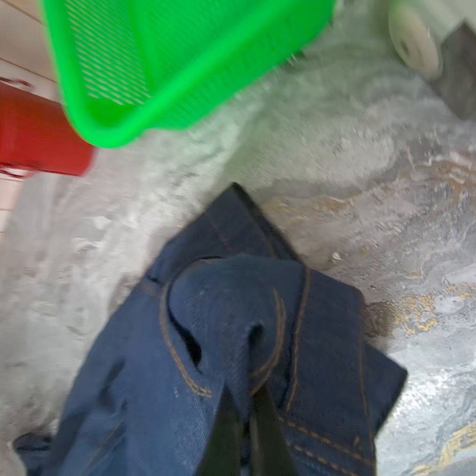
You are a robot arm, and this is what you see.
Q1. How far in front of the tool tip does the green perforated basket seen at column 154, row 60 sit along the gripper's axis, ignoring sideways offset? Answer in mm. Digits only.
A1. 292

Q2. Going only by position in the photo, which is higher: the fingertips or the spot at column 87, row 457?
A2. the fingertips

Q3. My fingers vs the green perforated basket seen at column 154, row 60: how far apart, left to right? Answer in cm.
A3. left by 10.5

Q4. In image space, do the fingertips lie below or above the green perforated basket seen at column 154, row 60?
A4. below

